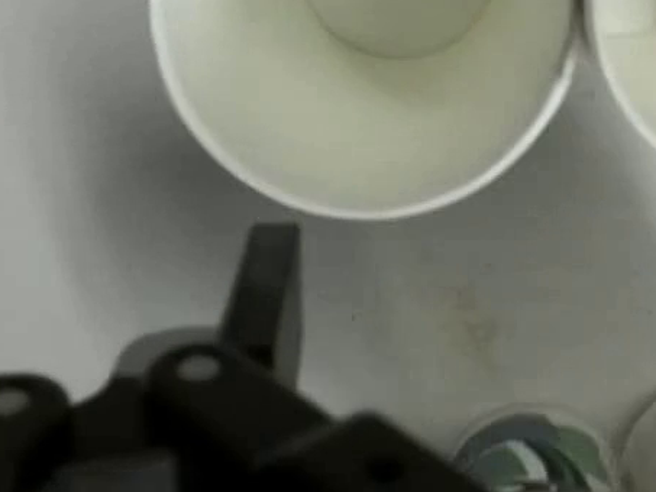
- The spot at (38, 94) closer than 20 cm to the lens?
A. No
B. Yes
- A
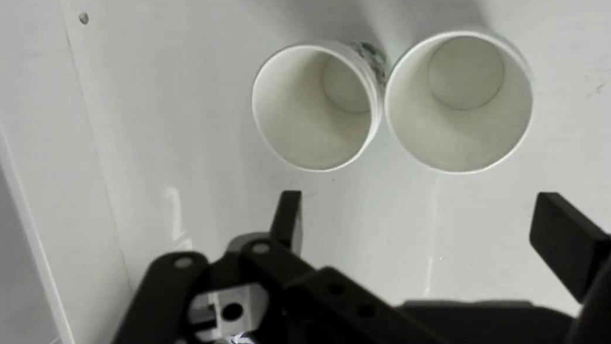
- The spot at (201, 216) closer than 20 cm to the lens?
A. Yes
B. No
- B
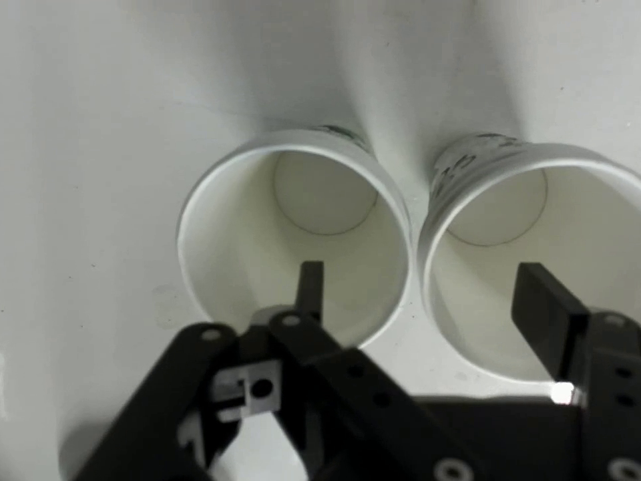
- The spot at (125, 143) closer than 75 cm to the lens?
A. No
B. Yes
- B
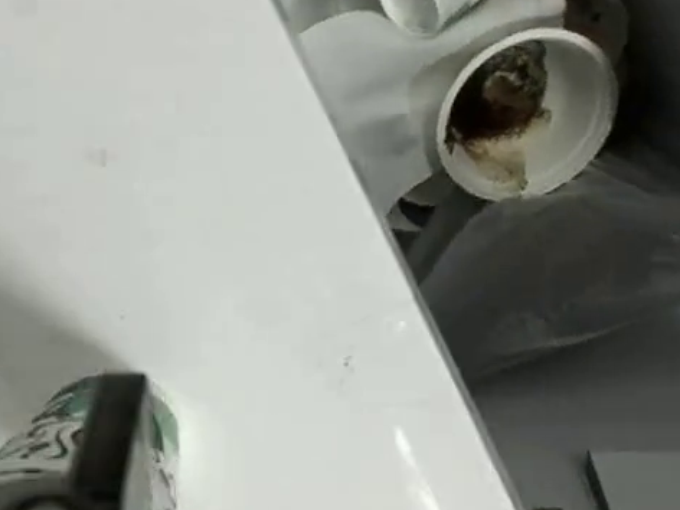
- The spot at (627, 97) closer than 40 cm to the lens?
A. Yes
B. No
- B
